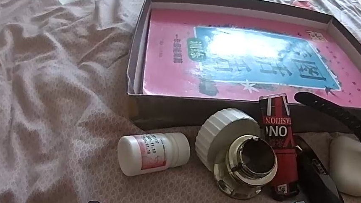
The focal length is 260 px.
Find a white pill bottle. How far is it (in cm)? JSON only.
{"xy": [153, 153], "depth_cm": 16.9}
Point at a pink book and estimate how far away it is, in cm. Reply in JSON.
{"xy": [245, 56], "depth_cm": 28.8}
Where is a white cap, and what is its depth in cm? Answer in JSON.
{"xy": [218, 132], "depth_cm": 17.7}
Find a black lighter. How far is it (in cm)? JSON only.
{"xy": [321, 182], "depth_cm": 18.2}
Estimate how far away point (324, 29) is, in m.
0.380
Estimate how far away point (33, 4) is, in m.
0.322
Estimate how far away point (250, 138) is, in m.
0.172
